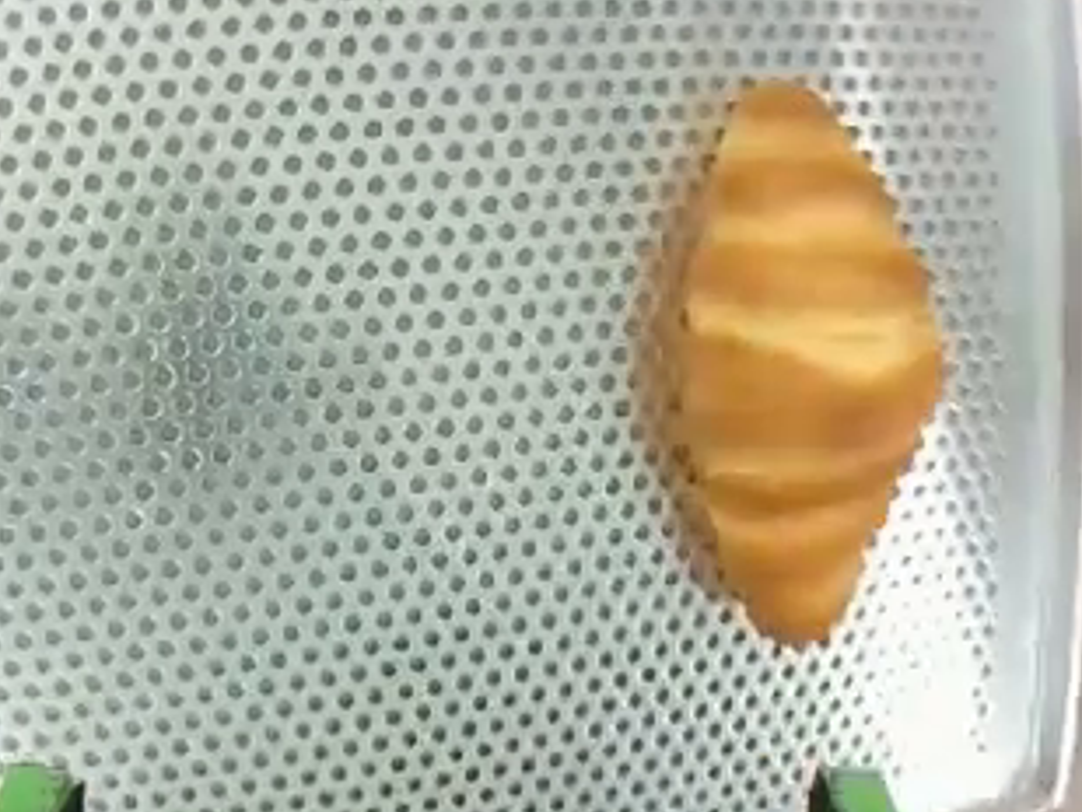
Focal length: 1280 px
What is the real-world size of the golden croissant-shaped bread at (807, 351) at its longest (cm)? 14.3 centimetres or so.
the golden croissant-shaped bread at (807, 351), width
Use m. Approximately 0.067 metres.
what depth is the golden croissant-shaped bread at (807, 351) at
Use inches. The depth is 11.5 inches.
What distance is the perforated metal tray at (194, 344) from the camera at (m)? I'd estimate 0.308 metres.
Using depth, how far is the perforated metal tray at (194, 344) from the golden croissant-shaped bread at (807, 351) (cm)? 14.8 centimetres or so.
